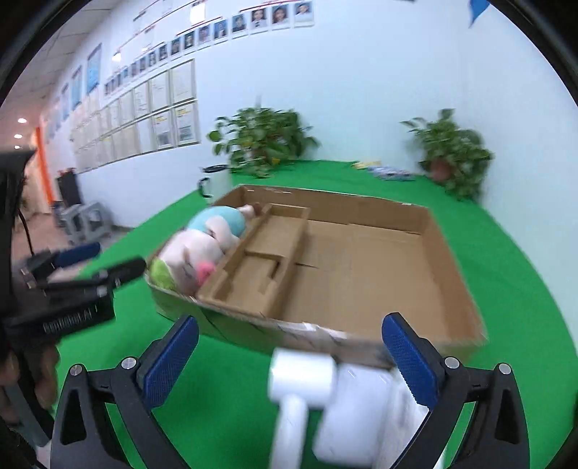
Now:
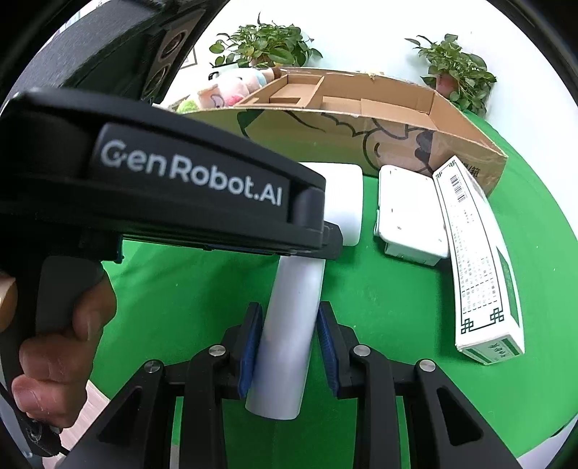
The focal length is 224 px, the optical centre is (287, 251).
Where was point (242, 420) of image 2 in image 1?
out of view
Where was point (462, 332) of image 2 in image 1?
out of view
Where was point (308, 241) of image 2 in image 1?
moved
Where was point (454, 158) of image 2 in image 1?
hidden
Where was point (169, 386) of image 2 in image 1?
on the gripper
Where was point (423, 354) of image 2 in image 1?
out of view
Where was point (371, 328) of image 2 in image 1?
out of view
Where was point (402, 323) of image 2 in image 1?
out of view
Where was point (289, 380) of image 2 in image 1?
out of view
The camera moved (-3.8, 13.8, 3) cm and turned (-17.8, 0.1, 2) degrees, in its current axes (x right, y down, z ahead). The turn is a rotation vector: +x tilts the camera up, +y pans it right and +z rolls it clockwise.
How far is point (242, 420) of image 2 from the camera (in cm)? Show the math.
Same point in image 1: out of view, so can't triangulate
Estimated depth ≈ 10.6 cm
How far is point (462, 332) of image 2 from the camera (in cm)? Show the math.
Same point in image 1: out of view, so can't triangulate
Estimated depth ≈ 9.3 cm
